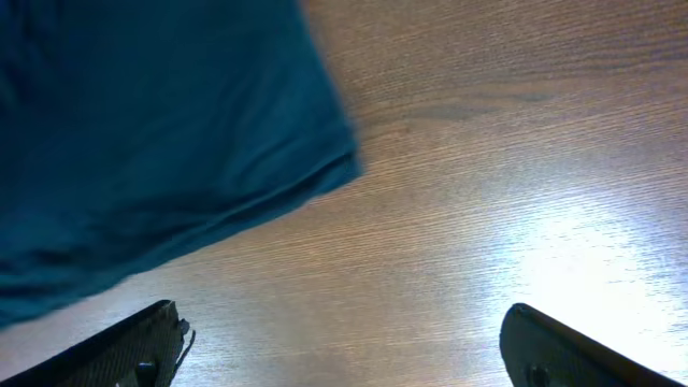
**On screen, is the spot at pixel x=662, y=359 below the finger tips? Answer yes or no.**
Yes

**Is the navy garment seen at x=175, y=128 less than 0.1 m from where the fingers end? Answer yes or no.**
No

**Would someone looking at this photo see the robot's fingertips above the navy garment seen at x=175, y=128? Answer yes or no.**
No

